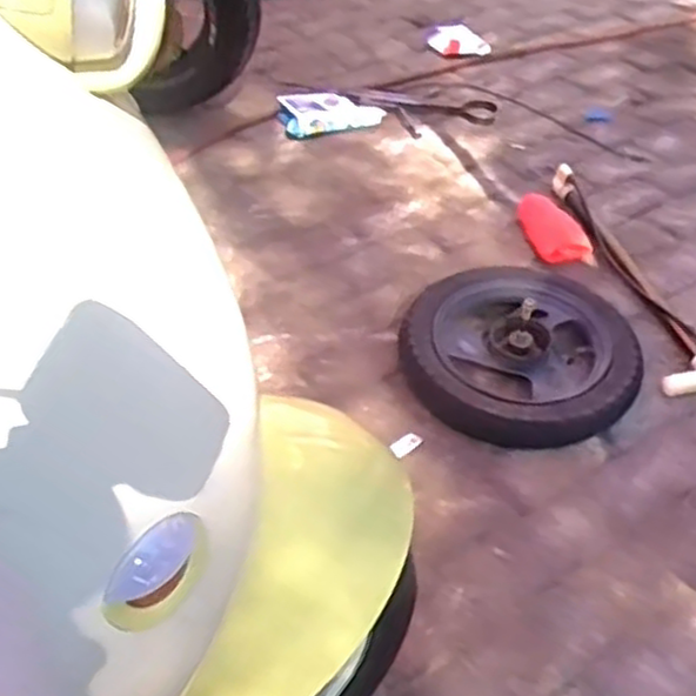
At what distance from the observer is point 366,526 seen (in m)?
0.651

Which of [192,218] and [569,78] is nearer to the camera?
[192,218]

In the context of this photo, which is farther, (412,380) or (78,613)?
(412,380)

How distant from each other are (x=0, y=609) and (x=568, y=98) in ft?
6.646

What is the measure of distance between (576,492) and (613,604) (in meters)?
0.187

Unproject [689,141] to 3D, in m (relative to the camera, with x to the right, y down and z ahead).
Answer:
(0.765, -0.460, 1.936)

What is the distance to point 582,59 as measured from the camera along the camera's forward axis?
2.276 metres

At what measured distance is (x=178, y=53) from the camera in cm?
175.5

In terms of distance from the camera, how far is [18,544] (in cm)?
30.8

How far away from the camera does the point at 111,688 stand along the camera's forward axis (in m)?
0.369

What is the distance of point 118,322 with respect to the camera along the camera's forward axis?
30.4 cm

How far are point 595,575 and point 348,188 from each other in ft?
3.156

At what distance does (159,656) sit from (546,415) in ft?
2.933

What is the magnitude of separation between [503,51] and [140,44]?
2.173 m

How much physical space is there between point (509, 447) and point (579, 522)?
150mm

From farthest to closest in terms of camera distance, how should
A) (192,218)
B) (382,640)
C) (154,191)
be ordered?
1. (382,640)
2. (192,218)
3. (154,191)

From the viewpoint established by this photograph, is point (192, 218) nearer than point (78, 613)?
No

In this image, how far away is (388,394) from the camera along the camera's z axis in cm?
129.1

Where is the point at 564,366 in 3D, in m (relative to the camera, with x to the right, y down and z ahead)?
(0.338, 0.029, 1.326)

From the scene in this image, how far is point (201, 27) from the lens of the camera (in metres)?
1.797

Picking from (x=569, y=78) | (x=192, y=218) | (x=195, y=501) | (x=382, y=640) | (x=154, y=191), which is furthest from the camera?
(x=569, y=78)

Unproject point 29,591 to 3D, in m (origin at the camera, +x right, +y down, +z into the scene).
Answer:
(-0.124, 0.095, 0.323)

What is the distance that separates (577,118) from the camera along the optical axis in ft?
6.645
